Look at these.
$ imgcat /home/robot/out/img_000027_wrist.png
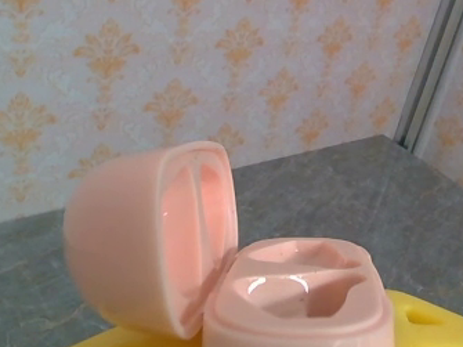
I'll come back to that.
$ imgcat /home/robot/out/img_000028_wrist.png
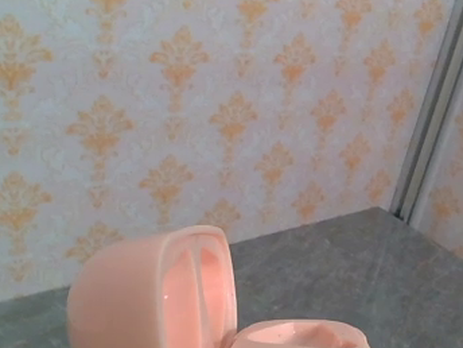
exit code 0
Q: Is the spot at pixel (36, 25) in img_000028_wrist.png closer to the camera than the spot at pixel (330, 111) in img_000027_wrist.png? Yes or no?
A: yes
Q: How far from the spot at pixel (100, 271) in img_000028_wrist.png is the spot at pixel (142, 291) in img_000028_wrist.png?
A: 7 mm
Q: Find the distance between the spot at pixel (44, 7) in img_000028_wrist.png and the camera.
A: 417 mm
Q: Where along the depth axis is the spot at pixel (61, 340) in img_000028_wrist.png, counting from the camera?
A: 461 mm
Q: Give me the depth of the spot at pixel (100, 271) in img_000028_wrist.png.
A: 67 mm
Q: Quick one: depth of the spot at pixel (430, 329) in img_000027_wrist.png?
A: 73 mm
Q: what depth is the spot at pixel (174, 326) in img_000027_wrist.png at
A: 67 mm
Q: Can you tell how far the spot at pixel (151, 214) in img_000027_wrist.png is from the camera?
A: 63 mm
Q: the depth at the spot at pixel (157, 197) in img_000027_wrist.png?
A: 64 mm
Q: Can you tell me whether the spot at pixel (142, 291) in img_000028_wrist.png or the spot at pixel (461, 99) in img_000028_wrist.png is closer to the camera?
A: the spot at pixel (142, 291) in img_000028_wrist.png
